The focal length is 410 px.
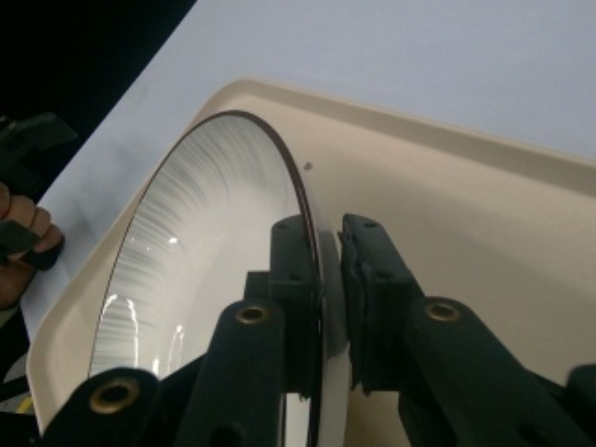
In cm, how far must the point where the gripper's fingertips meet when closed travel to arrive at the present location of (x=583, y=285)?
9.6

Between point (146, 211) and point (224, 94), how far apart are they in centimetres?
15.3

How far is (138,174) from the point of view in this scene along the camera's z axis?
351mm

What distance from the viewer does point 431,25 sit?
0.24 m

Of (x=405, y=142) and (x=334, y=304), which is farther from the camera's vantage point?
(x=405, y=142)

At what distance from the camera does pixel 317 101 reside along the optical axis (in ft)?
0.81

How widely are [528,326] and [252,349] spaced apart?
121 millimetres

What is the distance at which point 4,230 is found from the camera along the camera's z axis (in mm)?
242

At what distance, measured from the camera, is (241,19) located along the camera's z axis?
14.92 inches

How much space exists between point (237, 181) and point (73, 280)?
0.678ft

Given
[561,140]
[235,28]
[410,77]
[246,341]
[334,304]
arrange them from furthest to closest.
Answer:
[235,28] > [410,77] > [561,140] > [334,304] > [246,341]

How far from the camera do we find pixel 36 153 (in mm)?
319

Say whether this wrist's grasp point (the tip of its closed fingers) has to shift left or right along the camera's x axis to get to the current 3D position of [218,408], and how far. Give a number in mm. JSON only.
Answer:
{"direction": "left", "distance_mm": 16}

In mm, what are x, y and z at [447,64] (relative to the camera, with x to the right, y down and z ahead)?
(81, -86, 220)

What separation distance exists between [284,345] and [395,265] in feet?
0.10

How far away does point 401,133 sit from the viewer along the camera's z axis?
20.7 centimetres

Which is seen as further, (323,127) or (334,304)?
(323,127)

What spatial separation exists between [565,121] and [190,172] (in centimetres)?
16.2

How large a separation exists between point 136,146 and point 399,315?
1.182 ft

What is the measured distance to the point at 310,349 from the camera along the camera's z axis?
0.07m

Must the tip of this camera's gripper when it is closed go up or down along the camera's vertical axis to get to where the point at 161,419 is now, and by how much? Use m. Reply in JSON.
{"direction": "down", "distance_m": 0.021}

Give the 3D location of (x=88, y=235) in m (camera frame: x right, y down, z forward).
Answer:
(-0.185, 0.011, 0.353)

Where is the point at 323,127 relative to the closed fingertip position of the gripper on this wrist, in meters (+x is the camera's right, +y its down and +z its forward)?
(0.009, -0.065, 0.134)

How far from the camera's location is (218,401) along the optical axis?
52mm

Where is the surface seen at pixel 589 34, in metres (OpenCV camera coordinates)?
(0.131, -0.085, 0.183)

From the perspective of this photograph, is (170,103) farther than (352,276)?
Yes

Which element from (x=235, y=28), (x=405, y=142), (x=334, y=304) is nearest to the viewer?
(x=334, y=304)
